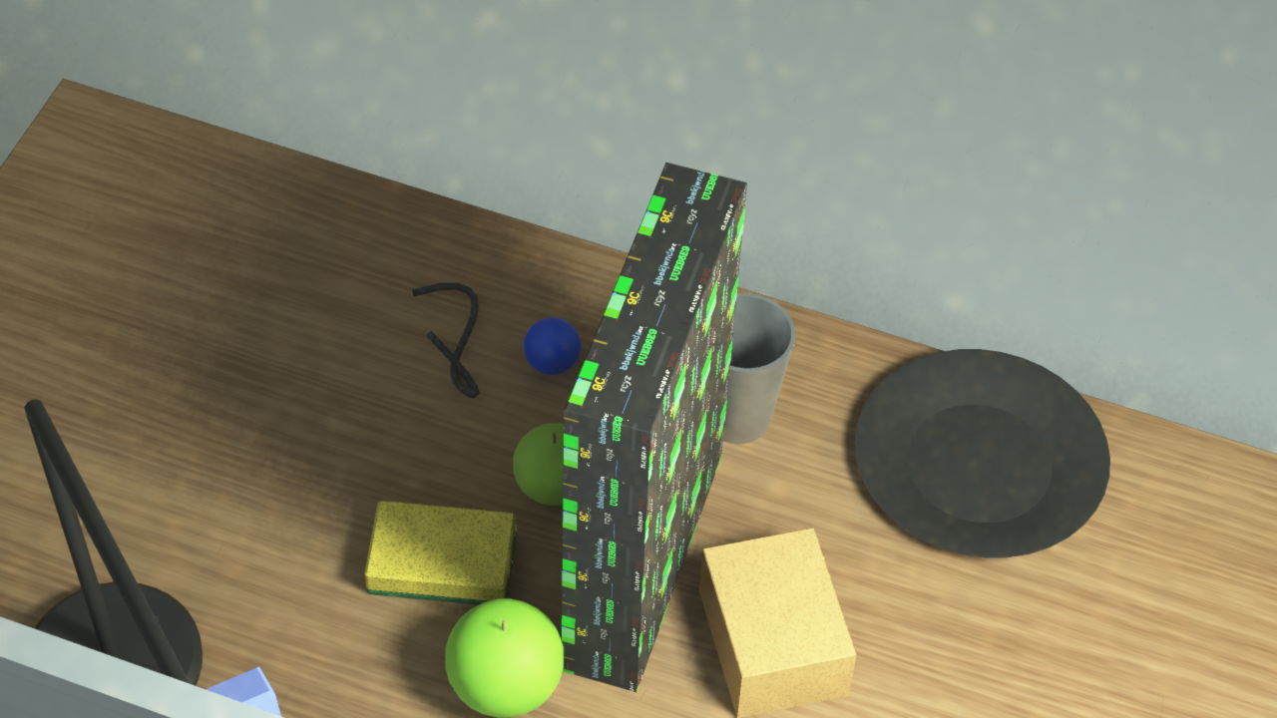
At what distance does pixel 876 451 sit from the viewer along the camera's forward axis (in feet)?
6.31

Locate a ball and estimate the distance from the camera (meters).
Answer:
(552, 346), 1.942 meters

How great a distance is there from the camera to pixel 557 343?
194.2 centimetres

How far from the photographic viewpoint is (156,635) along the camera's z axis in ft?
4.93

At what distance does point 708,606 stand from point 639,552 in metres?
0.18

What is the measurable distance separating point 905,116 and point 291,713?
138.7 centimetres

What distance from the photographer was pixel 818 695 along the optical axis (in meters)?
1.80

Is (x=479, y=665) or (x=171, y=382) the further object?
(x=171, y=382)

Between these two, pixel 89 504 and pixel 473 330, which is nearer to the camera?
pixel 89 504

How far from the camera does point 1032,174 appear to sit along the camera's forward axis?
2916mm

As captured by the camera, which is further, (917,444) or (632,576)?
(917,444)

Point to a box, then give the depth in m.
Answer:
[648,424], 1.569 m

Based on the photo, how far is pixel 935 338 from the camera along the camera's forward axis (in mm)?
2773

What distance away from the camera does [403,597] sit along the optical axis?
1.85 meters

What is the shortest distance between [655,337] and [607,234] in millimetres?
1244

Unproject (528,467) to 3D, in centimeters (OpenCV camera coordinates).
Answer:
(-7.8, 7.7, 186.7)

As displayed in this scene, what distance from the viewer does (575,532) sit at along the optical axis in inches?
65.96

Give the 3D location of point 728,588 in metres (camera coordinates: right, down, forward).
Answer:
(0.062, 0.157, 1.798)

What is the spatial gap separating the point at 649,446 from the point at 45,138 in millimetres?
748
